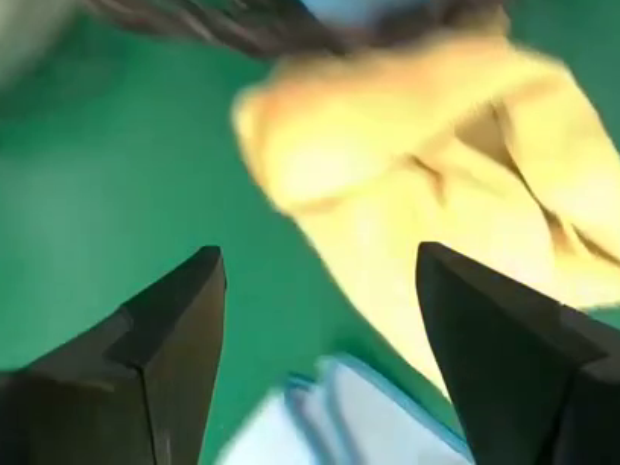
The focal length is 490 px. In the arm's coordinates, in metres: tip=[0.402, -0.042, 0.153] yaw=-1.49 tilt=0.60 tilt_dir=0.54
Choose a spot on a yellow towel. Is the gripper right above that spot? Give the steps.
Yellow towel: pixel (470, 192)
Spot straight below the gripper: (372, 274)
Gap right in the image ≈ 0.045 m
Gap up in the image ≈ 0.036 m
Image right, in the arm's axes = (cos(yaw), sin(yaw)) = (cos(-1.49), sin(-1.49)) = (0.081, -0.997)
Image up, in the arm's axes = (-sin(yaw), cos(yaw)) = (0.997, 0.081)
Move = gap right × image right + gap up × image up = 0.045 × (0.081, -0.997) + 0.036 × (0.997, 0.081) = (0.040, -0.042) m
Goal = tip + move = (0.402, -0.042) + (0.040, -0.042) = (0.442, -0.084) m
Distance to move = √(0.040² + (-0.042)²) = 0.058 m
Lined up (within 0.02 m)? 0.058 ≥ 0.02, so no
